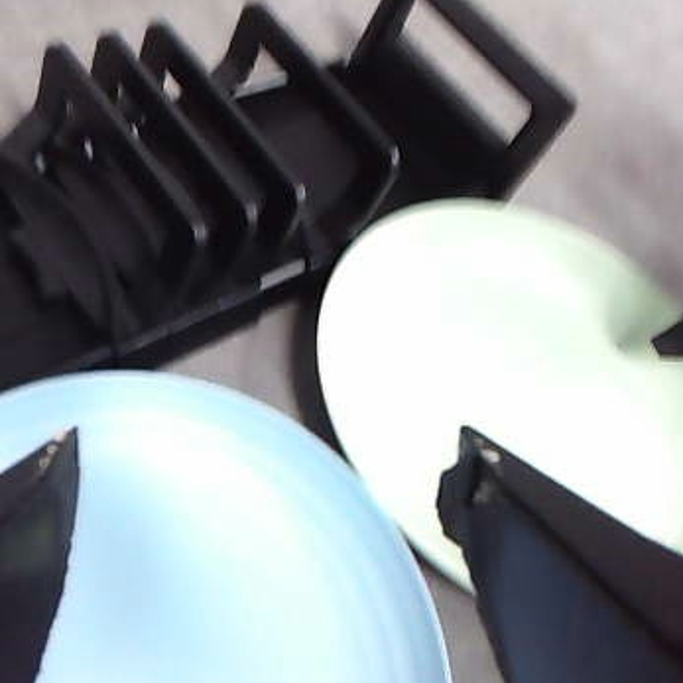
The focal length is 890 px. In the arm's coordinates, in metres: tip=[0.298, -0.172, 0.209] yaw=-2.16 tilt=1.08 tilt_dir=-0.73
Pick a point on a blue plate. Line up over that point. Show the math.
Blue plate: at (245, 607)
Where the gripper would land: below the picture
Gap right in the picture ≈ 0.043 m
Gap up in the picture ≈ 0.060 m
Picture right, in the arm's axes = (cos(yaw), sin(yaw)) = (cos(-2.16), sin(-2.16)) = (-0.556, -0.831)
Picture up, in the arm's axes = (-sin(yaw), cos(yaw)) = (0.831, -0.556)
Move = gap right · picture right + gap up · picture up = 0.043 · (-0.556, -0.831) + 0.060 · (0.831, -0.556) = (0.026, -0.069) m
New position = tip + move = (0.298, -0.172) + (0.026, -0.069) = (0.324, -0.241) m
Length of the move = √(0.026² + (-0.069)²) = 0.074 m
Lined up already (within 0.02 m)? 0.074 ≥ 0.02, so no
